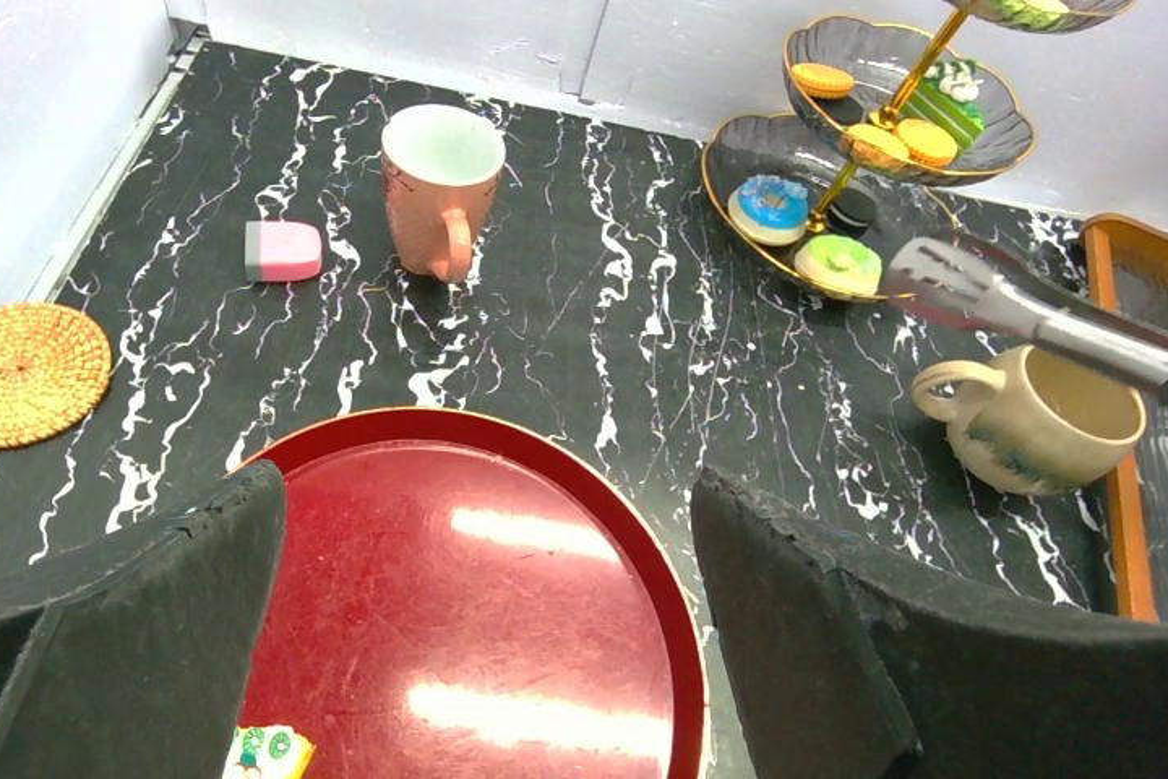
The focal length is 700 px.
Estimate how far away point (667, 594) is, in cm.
40.8
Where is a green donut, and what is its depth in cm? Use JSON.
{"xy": [839, 260], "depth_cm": 55.8}
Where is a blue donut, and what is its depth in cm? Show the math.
Location: (772, 203)
Edges: (725, 206), (808, 213)
Size in pixels = sqrt((808 - 725)^2 + (213 - 206)^2) = 83 px
Real size ≈ 7.2 cm
Distance from the camera = focal length * real size / size in pixels = 700 * 7.2 / 83 = 60.7 cm
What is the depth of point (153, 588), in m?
0.091
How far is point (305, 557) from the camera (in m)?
0.398
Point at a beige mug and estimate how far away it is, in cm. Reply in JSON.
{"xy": [1030, 422], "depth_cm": 45.0}
